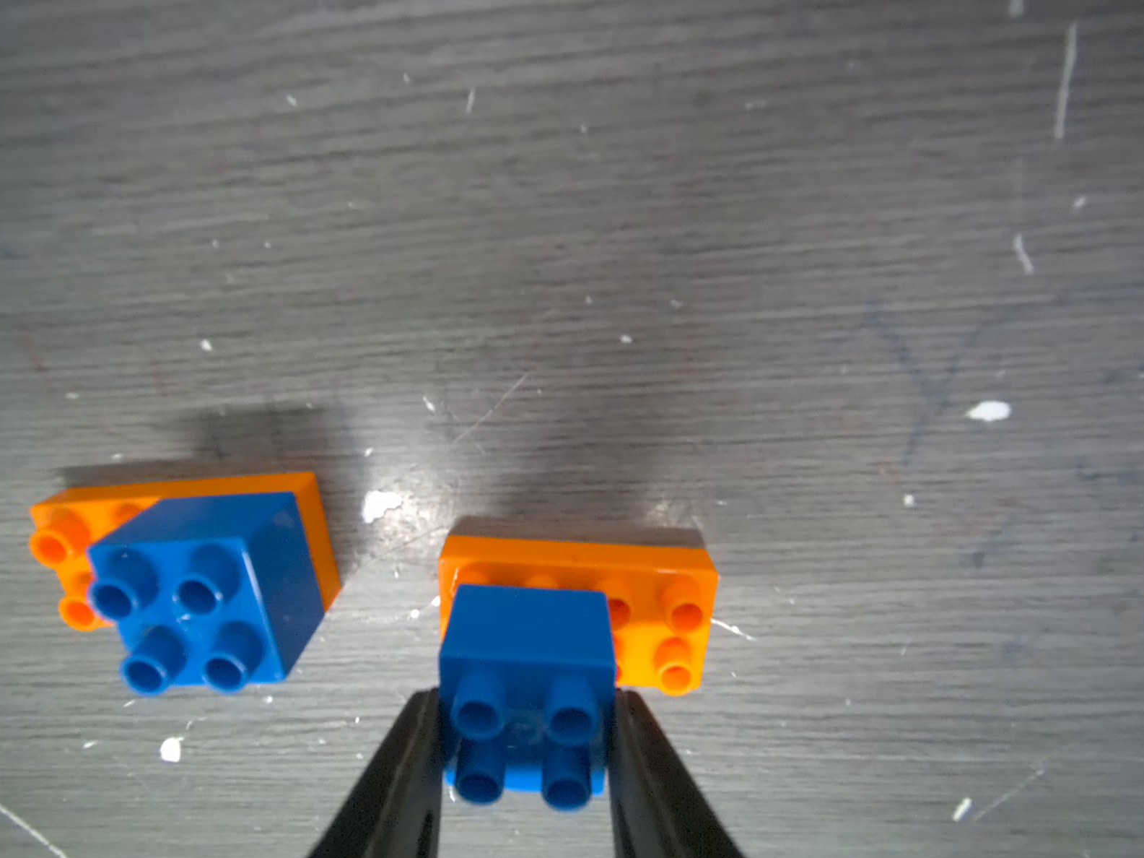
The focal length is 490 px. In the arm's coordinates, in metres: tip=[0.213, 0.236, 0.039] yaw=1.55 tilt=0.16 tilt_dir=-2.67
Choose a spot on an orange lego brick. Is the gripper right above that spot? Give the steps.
Orange lego brick: at (658, 585)
Spot straight below the gripper: (544, 712)
Offset right in the image: about 0.024 m
Offset up in the image: about 0.015 m
Image right, in the arm's axes = (cos(yaw), sin(yaw)) = (cos(1.55), sin(1.55)) = (0.021, 1.000)
Image up, in the arm's axes = (-sin(yaw), cos(yaw)) = (-1.000, 0.021)
Move = offset right * image right + offset up * image up = 0.024 * (0.021, 1.000) + 0.015 * (-1.000, 0.021) = (-0.014, 0.024) m
New position = tip + move = (0.213, 0.236) + (-0.014, 0.024) = (0.199, 0.260) m
Distance to move = sqrt((-0.014)^2 + 0.024^2) = 0.028 m
Lined up (within 0.02 m)? 0.028 >= 0.02, so no
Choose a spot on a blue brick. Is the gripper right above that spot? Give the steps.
Blue brick: at (206, 588)
Spot straight below the gripper: (544, 712)
Offset right in the image: about -0.064 m
Offset up in the image: about 0.023 m
Image right, in the arm's axes = (cos(yaw), sin(yaw)) = (cos(1.55), sin(1.55)) = (0.021, 1.000)
Image up, in the arm's axes = (-sin(yaw), cos(yaw)) = (-1.000, 0.021)
Move = offset right * image right + offset up * image up = -0.064 * (0.021, 1.000) + 0.023 * (-1.000, 0.021) = (-0.024, -0.064) m
New position = tip + move = (0.213, 0.236) + (-0.024, -0.064) = (0.189, 0.172) m
Distance to move = sqrt((-0.024)^2 + (-0.064)^2) = 0.068 m
Lined up (within 0.02 m)? 0.068 >= 0.02, so no
